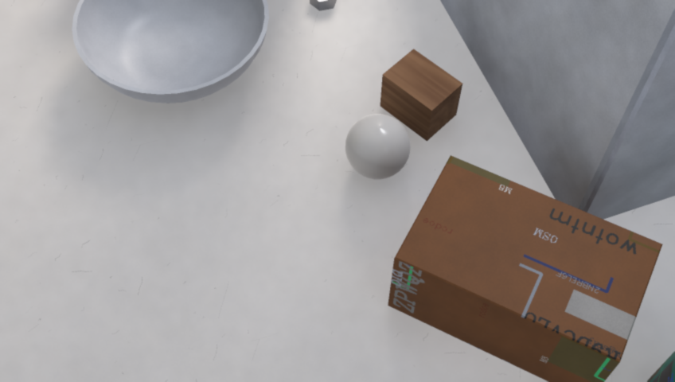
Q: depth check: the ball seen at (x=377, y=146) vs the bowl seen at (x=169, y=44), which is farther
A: bowl
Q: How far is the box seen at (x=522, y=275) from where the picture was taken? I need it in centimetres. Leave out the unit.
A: 46.2
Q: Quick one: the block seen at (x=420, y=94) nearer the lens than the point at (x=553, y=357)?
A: no
